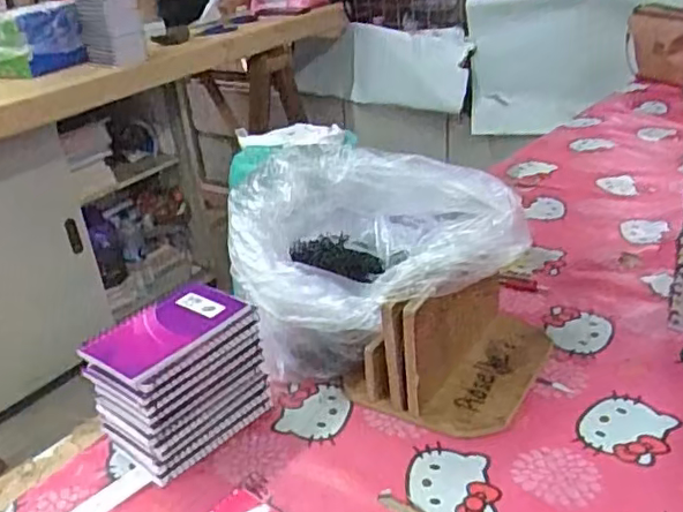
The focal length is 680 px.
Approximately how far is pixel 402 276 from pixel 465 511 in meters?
0.200

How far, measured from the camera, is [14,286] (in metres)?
1.726

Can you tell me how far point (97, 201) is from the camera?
1.962 metres

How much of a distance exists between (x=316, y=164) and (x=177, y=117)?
48.60 inches

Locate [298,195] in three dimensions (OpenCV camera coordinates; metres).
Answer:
(-0.049, -0.069, 0.771)

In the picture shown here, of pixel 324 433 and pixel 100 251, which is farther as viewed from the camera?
pixel 100 251

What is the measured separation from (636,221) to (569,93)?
1000mm

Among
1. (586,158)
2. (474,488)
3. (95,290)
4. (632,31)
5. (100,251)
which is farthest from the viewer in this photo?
(100,251)

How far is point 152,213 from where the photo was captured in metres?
2.072

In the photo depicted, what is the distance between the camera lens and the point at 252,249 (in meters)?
0.660

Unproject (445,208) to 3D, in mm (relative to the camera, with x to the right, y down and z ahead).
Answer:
(105, -48, 689)

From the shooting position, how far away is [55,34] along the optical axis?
61.45 inches

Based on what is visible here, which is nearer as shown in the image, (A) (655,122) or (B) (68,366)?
(A) (655,122)

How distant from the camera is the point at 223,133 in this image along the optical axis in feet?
8.579

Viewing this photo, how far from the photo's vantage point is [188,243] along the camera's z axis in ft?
7.157

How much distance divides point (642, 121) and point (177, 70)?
42.39 inches

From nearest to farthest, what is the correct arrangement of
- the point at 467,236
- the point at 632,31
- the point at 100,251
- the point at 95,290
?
the point at 467,236 → the point at 632,31 → the point at 95,290 → the point at 100,251

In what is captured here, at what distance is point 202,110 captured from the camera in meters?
2.509

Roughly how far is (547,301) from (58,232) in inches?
53.99

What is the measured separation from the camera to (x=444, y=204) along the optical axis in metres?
0.689

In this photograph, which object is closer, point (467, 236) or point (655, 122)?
point (467, 236)

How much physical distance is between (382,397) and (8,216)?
137.4 cm

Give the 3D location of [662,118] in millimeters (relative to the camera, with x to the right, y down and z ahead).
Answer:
(583, -250, 1242)
